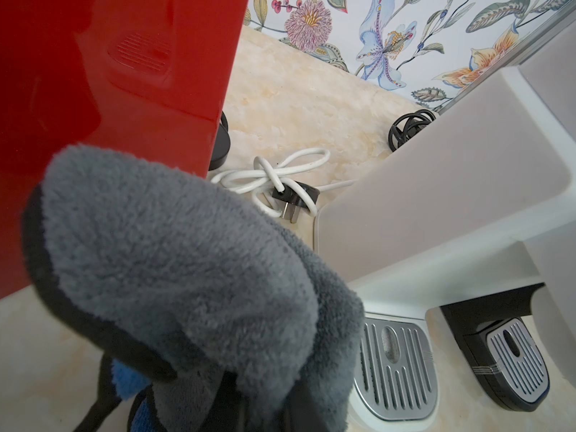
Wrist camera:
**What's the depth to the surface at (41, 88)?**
The depth is 3.0 inches.

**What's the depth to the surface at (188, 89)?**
The depth is 4.7 inches.

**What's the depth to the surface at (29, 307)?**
The depth is 5.4 inches.

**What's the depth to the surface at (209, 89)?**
The depth is 5.1 inches.

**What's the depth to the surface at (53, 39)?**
The depth is 2.8 inches.

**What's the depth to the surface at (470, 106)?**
The depth is 6.5 inches.

